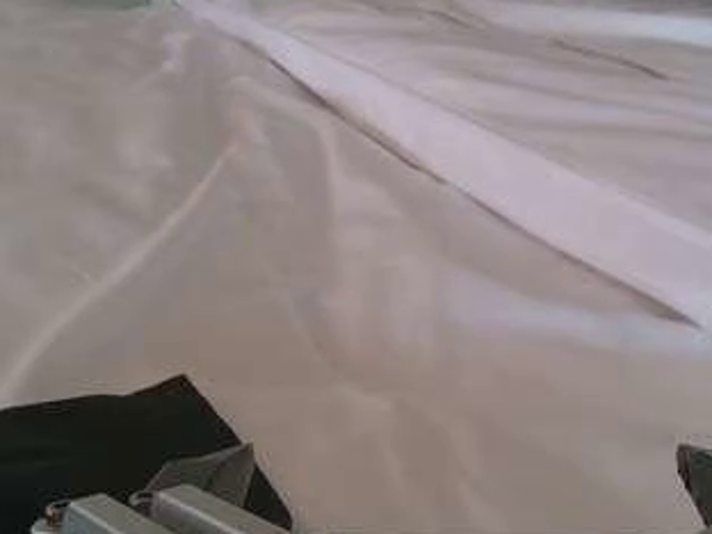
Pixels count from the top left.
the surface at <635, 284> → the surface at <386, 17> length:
49.3 cm
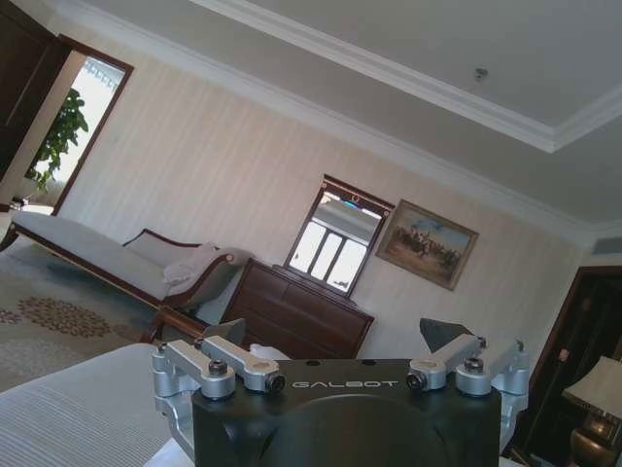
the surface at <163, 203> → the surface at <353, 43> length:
235.6 cm
